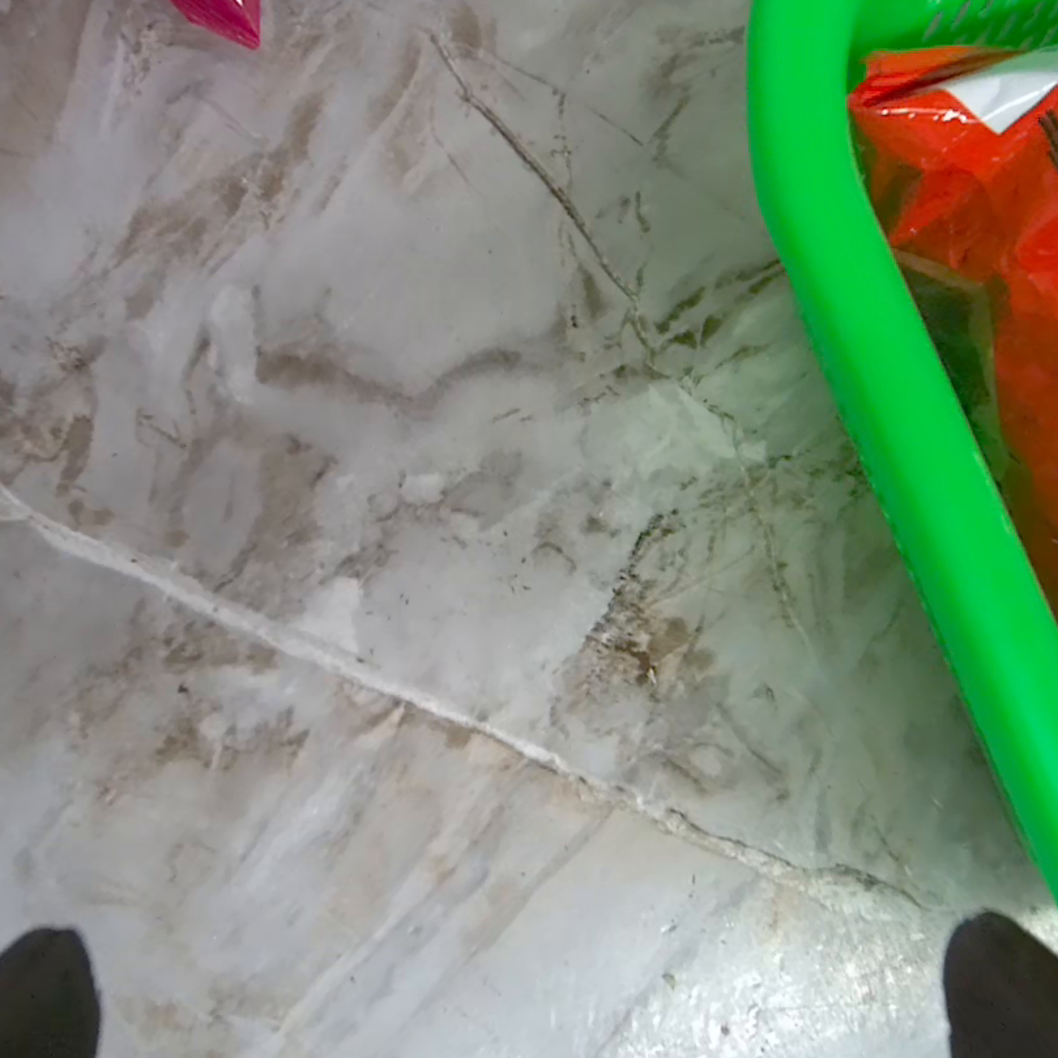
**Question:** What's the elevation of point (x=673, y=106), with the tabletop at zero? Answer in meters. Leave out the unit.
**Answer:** 0.000

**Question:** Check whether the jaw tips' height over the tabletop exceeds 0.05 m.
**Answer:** yes

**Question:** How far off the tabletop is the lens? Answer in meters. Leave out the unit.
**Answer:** 0.228

